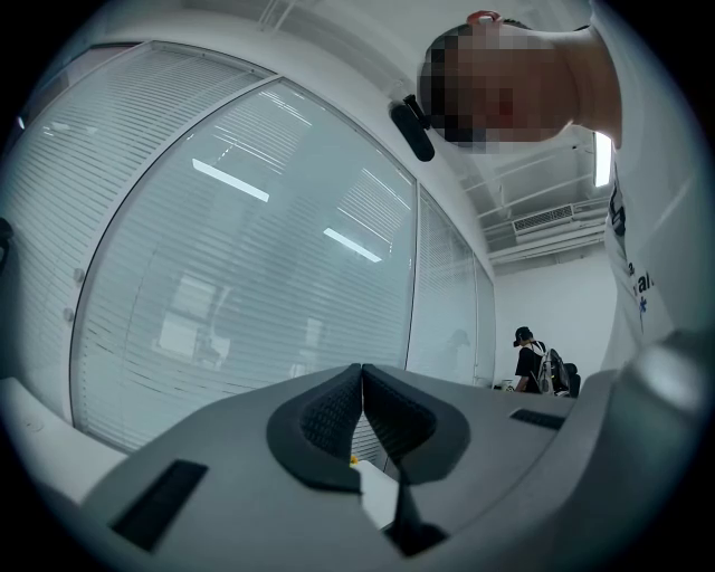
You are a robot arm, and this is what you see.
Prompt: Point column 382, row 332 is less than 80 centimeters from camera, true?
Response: Yes

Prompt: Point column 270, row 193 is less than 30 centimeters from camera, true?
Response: No

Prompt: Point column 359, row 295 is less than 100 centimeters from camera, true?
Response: Yes

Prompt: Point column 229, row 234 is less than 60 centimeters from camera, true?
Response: Yes

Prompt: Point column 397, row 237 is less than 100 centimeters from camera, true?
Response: Yes

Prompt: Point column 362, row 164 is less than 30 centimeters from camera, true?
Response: No

